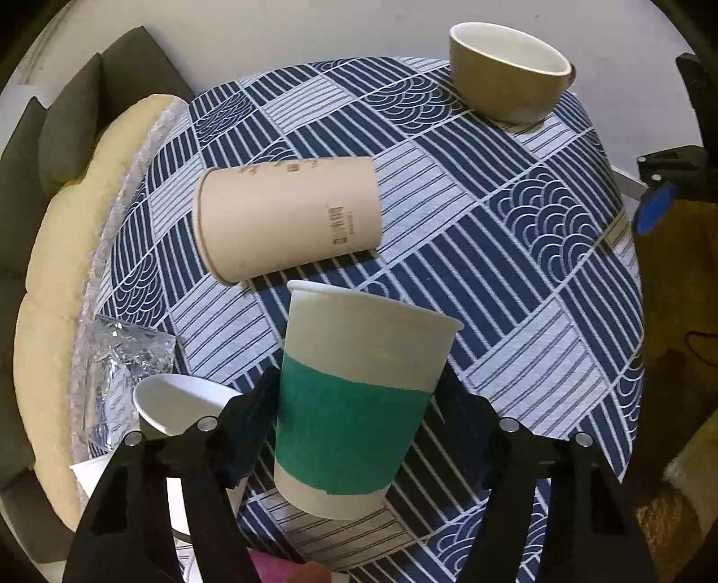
> Depth to the spot at pixel (192, 141), please. In inches, please.
9.1 inches.
> the camera and the spot at pixel (188, 330) less than 3 inches apart? Reply YES or NO.
NO.
> Find the depth of the spot at pixel (333, 295). In inches, please.
3.3 inches.
> Okay, the spot at pixel (225, 146) versus the spot at pixel (259, 219): which one's closer to the camera?
The spot at pixel (259, 219).
> The spot at pixel (409, 76) vs the spot at pixel (312, 219): how much deeper into the scene is the first? In inches, please.
3.3 inches.
